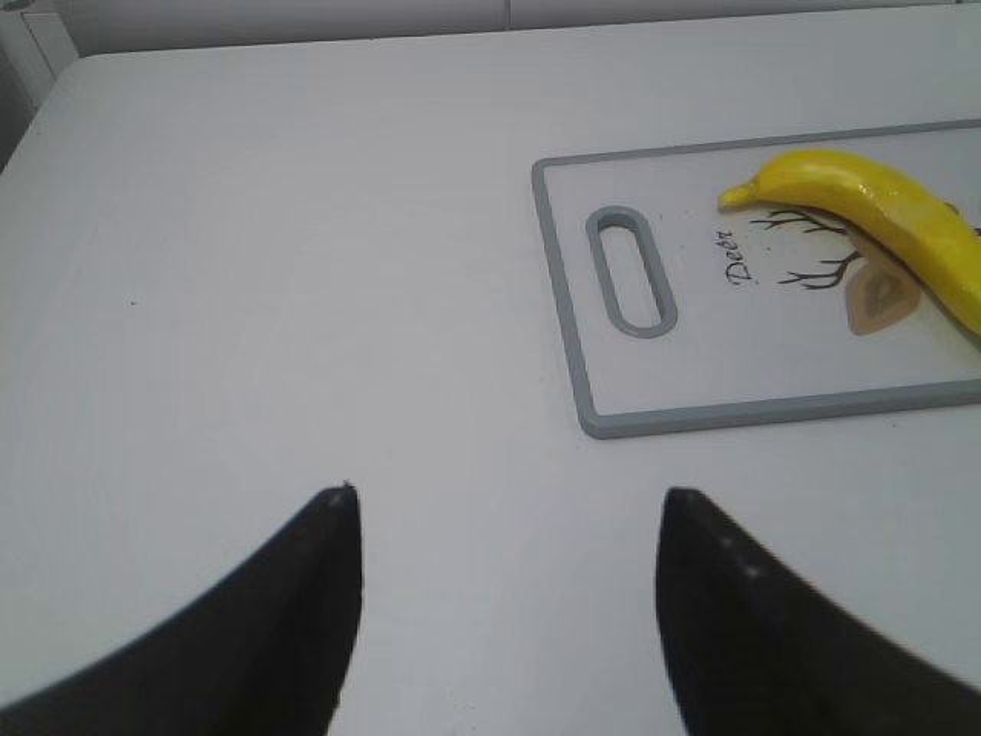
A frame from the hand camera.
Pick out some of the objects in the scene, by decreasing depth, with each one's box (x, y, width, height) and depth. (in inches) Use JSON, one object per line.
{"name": "yellow banana", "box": [720, 150, 261, 184], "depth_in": 16.9}
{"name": "white cutting board", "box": [533, 121, 448, 316], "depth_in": 16.4}

